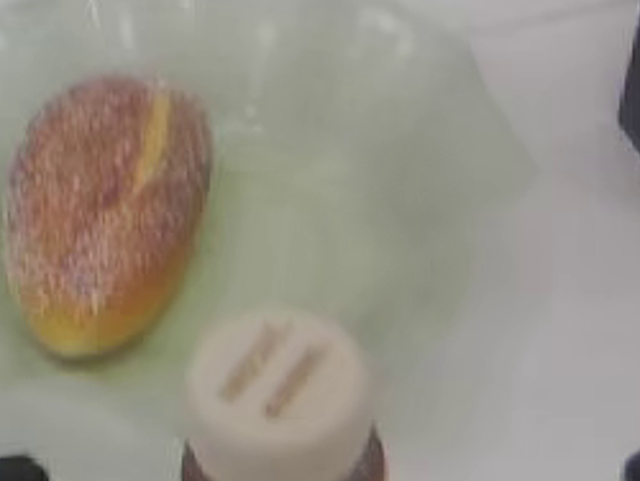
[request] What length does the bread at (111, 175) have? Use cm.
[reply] 9.5 centimetres.
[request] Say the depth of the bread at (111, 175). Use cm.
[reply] 39.5 centimetres.
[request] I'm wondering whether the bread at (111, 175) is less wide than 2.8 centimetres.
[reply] No.
